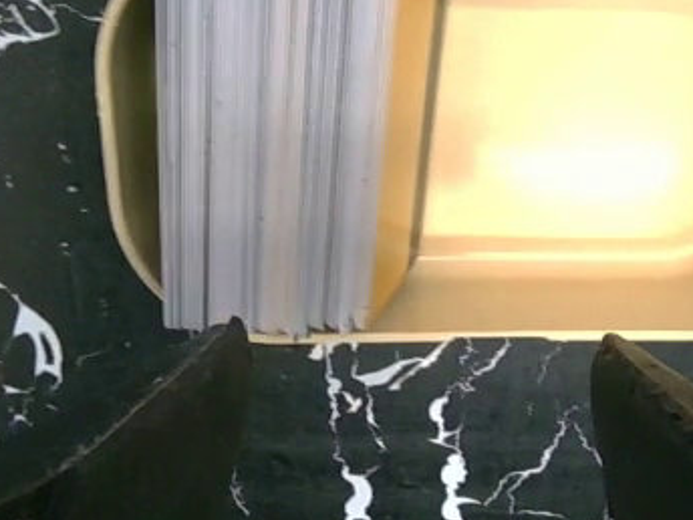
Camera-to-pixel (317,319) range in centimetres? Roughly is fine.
18

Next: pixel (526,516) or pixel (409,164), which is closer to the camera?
pixel (409,164)

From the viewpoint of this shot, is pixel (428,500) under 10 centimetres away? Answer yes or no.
no

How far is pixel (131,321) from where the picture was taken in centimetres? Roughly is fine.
25

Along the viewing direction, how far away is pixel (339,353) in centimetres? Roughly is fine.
25

